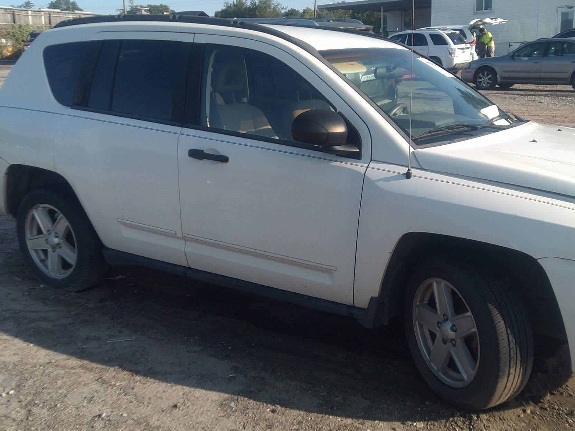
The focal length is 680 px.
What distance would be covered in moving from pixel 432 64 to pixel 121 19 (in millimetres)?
2242

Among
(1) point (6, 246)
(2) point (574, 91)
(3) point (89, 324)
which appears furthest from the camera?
(2) point (574, 91)

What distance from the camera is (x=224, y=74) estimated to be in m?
4.27

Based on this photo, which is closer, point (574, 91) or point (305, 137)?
point (305, 137)

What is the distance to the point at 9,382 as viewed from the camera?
3.98m

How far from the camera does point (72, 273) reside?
514 centimetres

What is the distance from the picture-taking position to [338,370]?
13.0 feet

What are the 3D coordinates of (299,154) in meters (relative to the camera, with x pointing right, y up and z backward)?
(0.07, 0.34, -3.76)

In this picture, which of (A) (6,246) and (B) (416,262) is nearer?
(B) (416,262)

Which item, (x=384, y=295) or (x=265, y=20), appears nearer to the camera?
(x=384, y=295)

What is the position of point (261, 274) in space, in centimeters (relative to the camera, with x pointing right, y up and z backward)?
(-15, -35, -405)

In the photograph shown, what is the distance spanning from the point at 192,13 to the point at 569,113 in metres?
12.1

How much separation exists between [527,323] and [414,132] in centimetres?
118

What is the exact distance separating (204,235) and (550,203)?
2097mm

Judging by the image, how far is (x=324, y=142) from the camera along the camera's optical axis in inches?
139

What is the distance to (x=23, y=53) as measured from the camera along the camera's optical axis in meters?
5.25

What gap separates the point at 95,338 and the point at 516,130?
3.00 metres

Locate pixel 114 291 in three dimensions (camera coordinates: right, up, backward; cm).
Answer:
(-132, -58, -533)

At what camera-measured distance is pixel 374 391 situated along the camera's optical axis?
3695 mm

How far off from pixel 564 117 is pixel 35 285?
11.8 metres

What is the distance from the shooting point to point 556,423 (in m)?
3.33

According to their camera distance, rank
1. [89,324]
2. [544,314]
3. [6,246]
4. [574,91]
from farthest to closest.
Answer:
[574,91], [6,246], [89,324], [544,314]

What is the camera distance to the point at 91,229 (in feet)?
16.3
